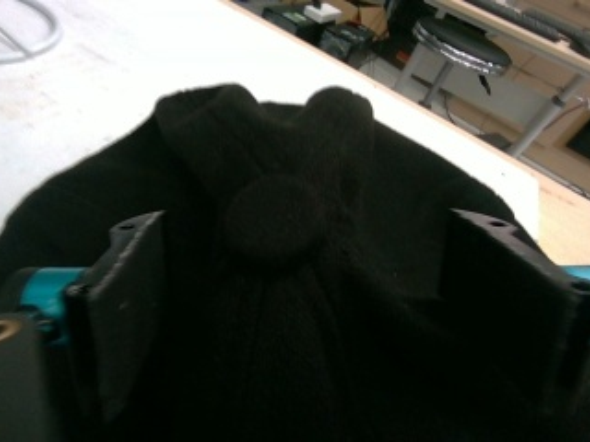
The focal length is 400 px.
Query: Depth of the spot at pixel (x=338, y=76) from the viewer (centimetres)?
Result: 44.7 centimetres
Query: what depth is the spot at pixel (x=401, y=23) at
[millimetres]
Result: 2651 millimetres
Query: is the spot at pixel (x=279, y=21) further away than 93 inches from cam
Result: Nope
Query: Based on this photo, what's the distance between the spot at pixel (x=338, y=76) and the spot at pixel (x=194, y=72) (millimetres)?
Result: 177 millimetres
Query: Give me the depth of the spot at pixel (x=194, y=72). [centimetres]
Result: 33.5 centimetres
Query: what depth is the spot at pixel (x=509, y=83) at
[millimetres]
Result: 1861 millimetres
